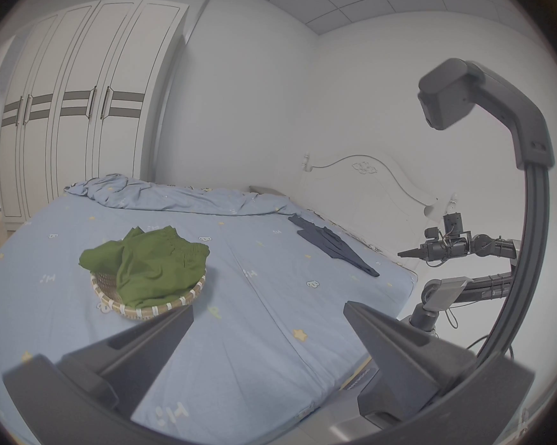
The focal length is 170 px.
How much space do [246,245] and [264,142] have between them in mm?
1665

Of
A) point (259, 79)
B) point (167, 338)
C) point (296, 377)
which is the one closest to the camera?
point (167, 338)

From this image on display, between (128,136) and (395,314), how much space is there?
1.828 metres

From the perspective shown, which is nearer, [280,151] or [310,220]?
[310,220]

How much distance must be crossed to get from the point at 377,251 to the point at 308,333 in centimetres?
100.1

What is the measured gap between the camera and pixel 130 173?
0.931 m

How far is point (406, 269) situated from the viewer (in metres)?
0.920

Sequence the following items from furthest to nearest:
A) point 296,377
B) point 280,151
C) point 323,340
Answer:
point 280,151 > point 323,340 > point 296,377

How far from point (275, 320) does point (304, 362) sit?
0.123 meters

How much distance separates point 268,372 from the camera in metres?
0.243

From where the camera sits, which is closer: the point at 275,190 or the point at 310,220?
the point at 310,220

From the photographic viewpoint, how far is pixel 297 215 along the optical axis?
132.9 cm

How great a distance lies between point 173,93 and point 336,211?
6.380ft

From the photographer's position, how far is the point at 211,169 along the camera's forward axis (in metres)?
1.744

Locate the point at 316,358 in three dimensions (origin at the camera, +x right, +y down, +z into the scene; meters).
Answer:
(0.090, 0.303, 0.296)

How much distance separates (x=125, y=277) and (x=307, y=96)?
2368 mm

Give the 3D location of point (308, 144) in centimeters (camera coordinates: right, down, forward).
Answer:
(34.5, -87.3, 174.8)

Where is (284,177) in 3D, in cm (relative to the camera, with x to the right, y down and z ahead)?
(7.5, -57.6, 209.3)

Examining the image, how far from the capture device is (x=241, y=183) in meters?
2.019

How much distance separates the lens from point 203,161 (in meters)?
1.656

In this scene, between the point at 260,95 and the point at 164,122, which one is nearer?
the point at 164,122

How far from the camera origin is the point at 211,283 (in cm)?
41.9

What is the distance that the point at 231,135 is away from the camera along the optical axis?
1.689 metres
